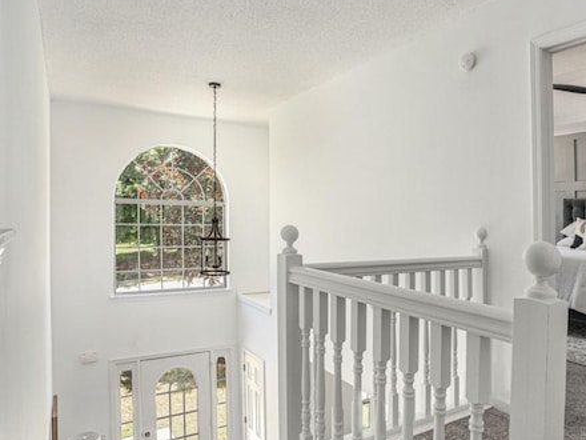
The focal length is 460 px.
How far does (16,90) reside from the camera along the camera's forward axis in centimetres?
176

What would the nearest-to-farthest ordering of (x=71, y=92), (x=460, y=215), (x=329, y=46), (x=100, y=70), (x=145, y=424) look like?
(x=460, y=215)
(x=329, y=46)
(x=100, y=70)
(x=71, y=92)
(x=145, y=424)

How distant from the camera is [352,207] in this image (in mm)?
4005

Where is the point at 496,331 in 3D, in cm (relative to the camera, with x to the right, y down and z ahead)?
(45, 25, 98)

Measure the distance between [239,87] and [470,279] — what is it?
2966 millimetres

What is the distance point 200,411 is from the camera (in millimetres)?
6084

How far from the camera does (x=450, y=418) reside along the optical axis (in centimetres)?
223

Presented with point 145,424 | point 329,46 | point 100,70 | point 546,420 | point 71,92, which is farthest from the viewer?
point 145,424

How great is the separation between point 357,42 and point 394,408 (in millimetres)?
2516

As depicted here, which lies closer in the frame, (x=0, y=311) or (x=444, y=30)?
(x=0, y=311)

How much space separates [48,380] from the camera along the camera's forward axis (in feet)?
13.2

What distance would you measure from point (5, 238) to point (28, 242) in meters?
1.38

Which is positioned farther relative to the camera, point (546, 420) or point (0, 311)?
point (0, 311)

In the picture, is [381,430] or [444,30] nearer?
[381,430]

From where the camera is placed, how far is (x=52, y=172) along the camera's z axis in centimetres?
523

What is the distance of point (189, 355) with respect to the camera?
5976 mm

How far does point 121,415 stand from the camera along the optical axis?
5.63 meters

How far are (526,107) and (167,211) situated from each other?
4.63 metres

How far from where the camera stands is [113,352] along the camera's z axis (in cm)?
553

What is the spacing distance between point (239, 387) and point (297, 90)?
396 centimetres

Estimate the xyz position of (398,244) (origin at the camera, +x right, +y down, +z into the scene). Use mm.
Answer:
(798, 185, 3415)

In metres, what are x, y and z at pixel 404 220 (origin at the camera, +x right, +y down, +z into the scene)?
(0.82, 0.01, 3.35)

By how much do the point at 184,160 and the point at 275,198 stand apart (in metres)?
1.39
